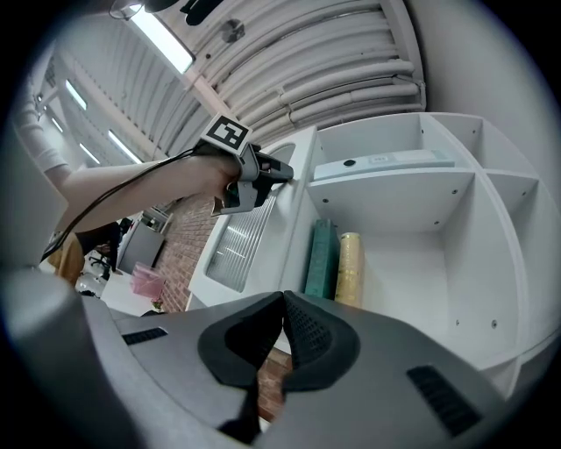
(1) Could you check if the door at column 245, row 236 is closer to the camera than 15 cm? Answer yes or no.
Solution: No.
(2) Need depth of the spot at column 348, row 243 from the camera. In centimetres, please. Roughly is fine.
Solution: About 29 cm.
(3) does the spot at column 196, row 232 exceed 300 cm in distance from the camera
Answer yes or no.
Solution: No.
(4) quick check: the spot at column 301, row 224 or the spot at column 362, row 114 closer to cam?
Solution: The spot at column 301, row 224.
(5) Please report the distance between the lens and the spot at column 322, row 251. In centimetres, please. Roughly is fine.
Solution: About 30 cm.
(6) camera to the spot at column 401, row 245 distance pls
In centimetres, please. Roughly is fine.
Solution: About 35 cm.
(7) Give me the depth of the spot at column 250, row 151. In centimetres, please. Roughly is fine.
Solution: About 20 cm.
